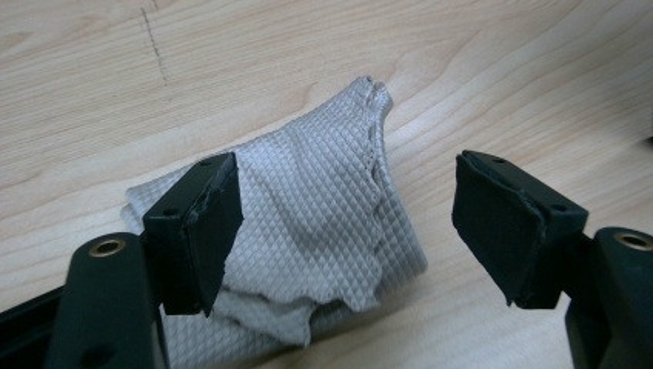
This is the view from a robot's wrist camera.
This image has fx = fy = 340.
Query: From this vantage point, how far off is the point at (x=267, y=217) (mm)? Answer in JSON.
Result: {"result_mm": 118}
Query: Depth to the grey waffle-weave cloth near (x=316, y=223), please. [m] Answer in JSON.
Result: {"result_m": 0.117}
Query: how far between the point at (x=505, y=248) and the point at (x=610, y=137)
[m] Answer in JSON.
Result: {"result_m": 0.145}
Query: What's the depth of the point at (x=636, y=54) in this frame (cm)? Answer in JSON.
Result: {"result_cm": 19.5}
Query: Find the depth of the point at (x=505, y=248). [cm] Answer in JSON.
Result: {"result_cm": 7.6}
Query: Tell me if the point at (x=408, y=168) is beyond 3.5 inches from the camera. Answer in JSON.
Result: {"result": true}
